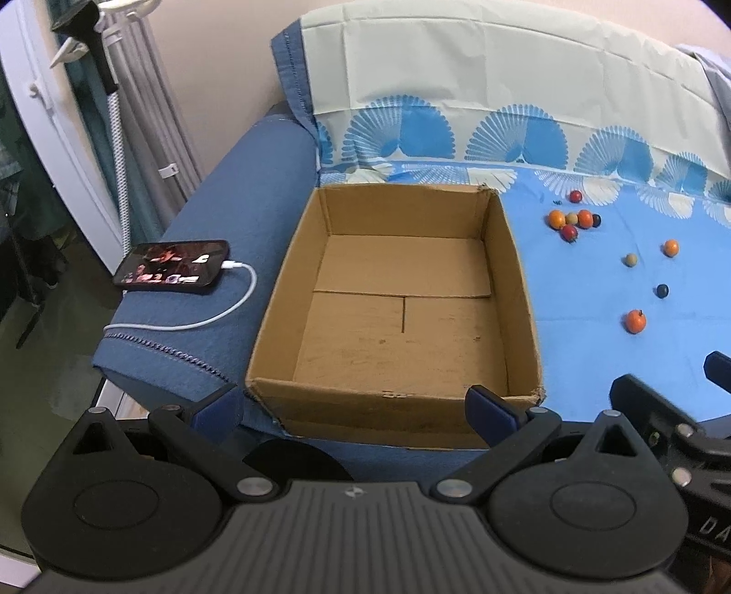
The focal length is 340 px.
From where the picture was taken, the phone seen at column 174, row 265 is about 37.1cm away.
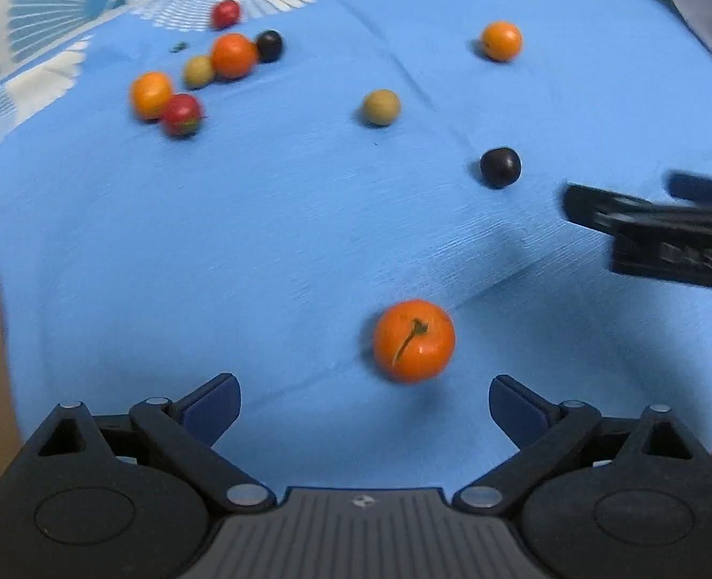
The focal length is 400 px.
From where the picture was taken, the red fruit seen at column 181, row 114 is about 23.7cm away.
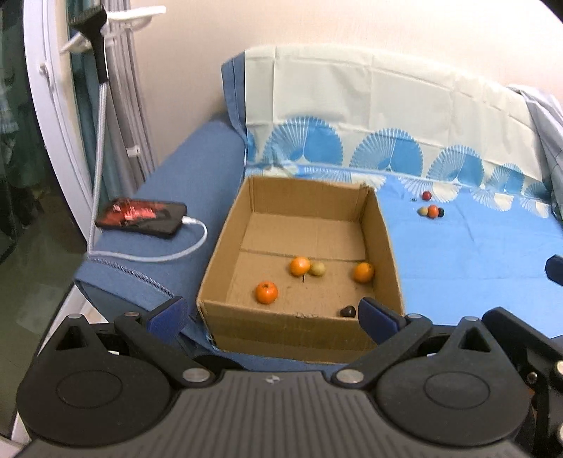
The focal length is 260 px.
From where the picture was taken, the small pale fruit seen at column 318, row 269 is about 49.0cm away.
